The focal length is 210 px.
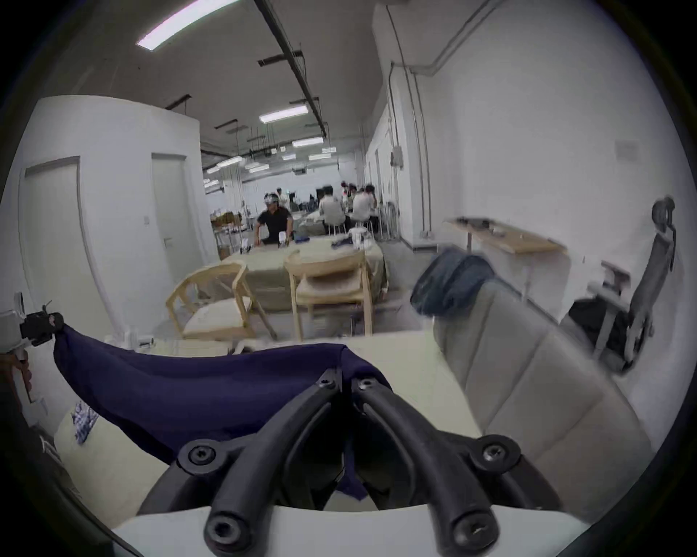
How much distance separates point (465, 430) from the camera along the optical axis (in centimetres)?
40.1

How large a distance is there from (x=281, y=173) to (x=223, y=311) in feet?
20.293

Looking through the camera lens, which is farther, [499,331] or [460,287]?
[460,287]

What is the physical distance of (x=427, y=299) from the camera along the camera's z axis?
21.18 inches

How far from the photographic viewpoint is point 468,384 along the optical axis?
0.428 metres

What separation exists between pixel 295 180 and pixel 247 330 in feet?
20.534

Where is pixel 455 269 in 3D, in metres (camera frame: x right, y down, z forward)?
(0.264, -0.023, 0.469)

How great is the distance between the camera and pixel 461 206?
2.425 meters

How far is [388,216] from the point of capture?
177.48 inches

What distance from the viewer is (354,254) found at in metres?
1.315

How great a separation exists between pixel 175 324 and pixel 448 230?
11.463 ft

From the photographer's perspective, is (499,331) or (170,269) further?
(170,269)

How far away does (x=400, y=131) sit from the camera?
2.746 metres

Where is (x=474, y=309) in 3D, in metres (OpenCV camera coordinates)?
(0.282, 0.068, 0.406)

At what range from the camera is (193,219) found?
2.905m

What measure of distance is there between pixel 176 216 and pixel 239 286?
262.4cm

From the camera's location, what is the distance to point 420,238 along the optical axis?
3379 mm

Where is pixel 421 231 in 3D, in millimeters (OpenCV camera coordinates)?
(1236, -820, 3321)

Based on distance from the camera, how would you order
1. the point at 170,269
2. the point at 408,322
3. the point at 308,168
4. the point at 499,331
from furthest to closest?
the point at 308,168, the point at 170,269, the point at 408,322, the point at 499,331

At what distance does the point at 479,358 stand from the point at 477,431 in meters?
0.236

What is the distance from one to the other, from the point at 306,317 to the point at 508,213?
231.3cm

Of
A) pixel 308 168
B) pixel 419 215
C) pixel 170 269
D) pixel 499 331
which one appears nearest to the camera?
pixel 499 331

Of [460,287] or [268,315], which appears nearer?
[460,287]
